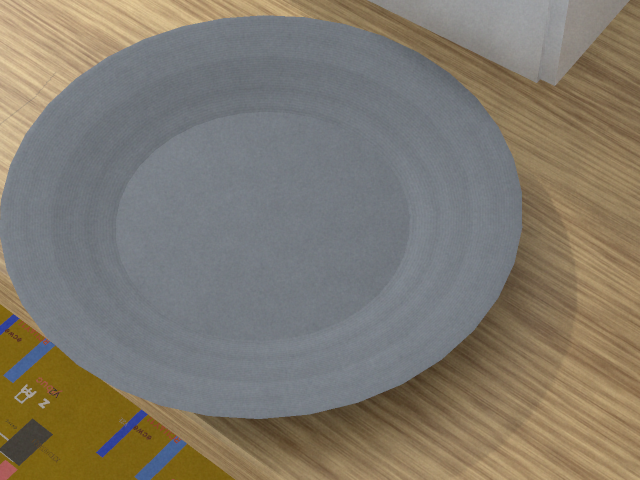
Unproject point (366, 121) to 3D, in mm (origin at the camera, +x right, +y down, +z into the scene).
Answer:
(23, -59, 770)

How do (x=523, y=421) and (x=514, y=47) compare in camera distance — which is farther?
(x=514, y=47)

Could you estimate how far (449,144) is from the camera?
75.1cm

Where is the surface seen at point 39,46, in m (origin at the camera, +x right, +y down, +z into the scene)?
(-0.148, -0.102, 0.814)

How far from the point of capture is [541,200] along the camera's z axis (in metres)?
0.747

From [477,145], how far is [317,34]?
10.8cm

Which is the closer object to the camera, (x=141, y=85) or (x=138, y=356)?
(x=138, y=356)

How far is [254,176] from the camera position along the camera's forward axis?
2.466 ft

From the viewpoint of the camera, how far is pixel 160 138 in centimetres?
76.6

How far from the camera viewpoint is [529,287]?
714 millimetres

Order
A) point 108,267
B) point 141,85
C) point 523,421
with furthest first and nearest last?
point 141,85 > point 108,267 > point 523,421

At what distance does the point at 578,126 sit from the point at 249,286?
0.192 meters

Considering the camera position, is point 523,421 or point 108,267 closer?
point 523,421

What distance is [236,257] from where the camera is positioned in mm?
721

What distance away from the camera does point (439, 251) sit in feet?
2.348

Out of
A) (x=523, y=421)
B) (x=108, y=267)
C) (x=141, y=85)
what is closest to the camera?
(x=523, y=421)

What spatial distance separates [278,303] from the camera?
0.704m

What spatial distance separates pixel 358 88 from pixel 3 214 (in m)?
0.189

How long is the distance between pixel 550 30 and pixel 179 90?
18.8 centimetres

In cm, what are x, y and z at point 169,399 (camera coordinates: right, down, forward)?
(-6.4, 6.7, 65.2)

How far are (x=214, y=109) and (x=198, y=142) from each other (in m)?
0.022

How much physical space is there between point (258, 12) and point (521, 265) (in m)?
0.214

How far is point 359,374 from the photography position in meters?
0.665
